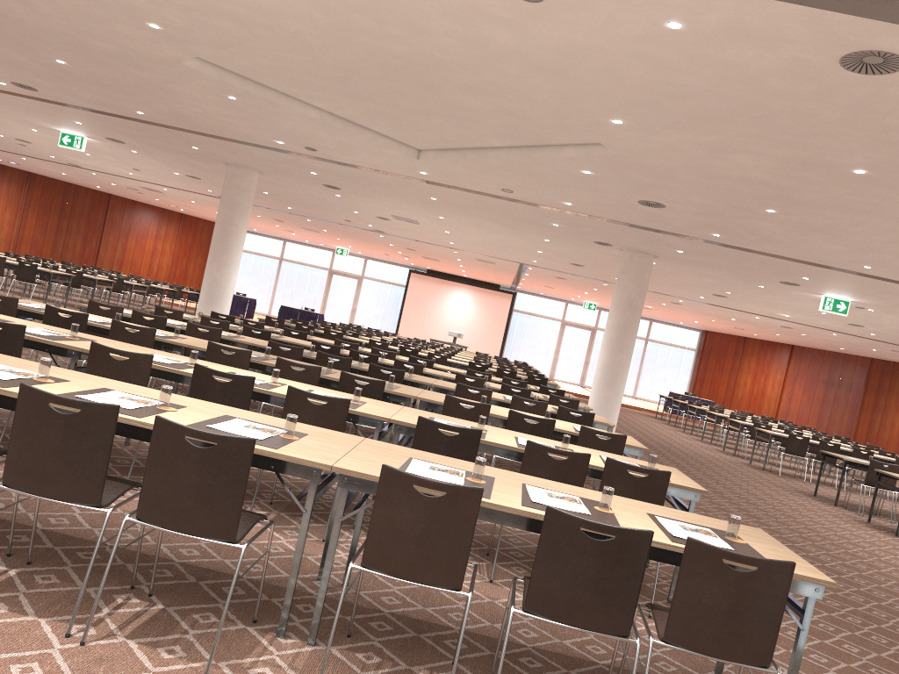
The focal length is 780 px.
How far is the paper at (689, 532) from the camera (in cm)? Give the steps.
Edges: (654, 517), (733, 549)
Real span ≈ 41.4 cm
Span in pixels = √((733 - 654)² + (549 - 517)²) = 85 px
Depth = focal length · real span / span in pixels = 780 · 41.4 / 85 = 379.9 cm
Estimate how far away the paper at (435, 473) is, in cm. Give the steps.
Edges: (407, 465), (465, 479)
Real span ≈ 29.4 cm
Span in pixels = √((465 - 407)² + (479 - 465)²) = 60 px
Depth = focal length · real span / span in pixels = 780 · 29.4 / 60 = 382.2 cm
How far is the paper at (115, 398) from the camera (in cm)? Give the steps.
Edges: (75, 396), (156, 402)
Real span ≈ 41.0 cm
Span in pixels = √((156 - 75)² + (402 - 396)²) = 81 px
Depth = focal length · real span / span in pixels = 780 · 41.0 / 81 = 394.8 cm
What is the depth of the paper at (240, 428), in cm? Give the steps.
Edges: (206, 425), (283, 430)
Real span ≈ 38.7 cm
Span in pixels = √((283 - 206)² + (430 - 425)²) = 77 px
Depth = focal length · real span / span in pixels = 780 · 38.7 / 77 = 392.0 cm
